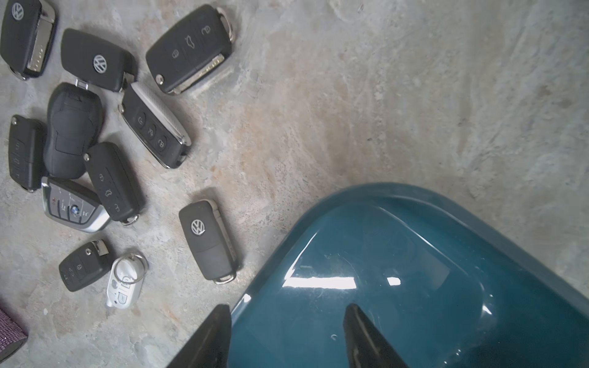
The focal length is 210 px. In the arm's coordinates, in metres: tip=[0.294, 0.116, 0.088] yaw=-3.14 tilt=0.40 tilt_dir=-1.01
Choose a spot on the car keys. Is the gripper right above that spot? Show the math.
Car keys: at (73, 130)
Going straight down, the gripper lands at: (306, 250)
Error right in the image: about -0.202 m
Error up in the image: about 0.090 m
Image right, in the arm's axes = (cos(yaw), sin(yaw)) = (cos(-3.14), sin(-3.14)) = (-1.000, -0.002)
Image up, in the arm's axes = (-sin(yaw), cos(yaw)) = (0.002, -1.000)
Move = error right * image right + error up * image up = -0.202 * (-1.000, -0.002) + 0.090 * (0.002, -1.000) = (0.202, -0.090) m
Target = tip + move = (0.294, 0.116) + (0.202, -0.090) = (0.496, 0.026) m
Distance to move = sqrt(0.202^2 + (-0.090)^2) = 0.221 m
Lined up (within 0.02 m)? 0.221 >= 0.02, so no
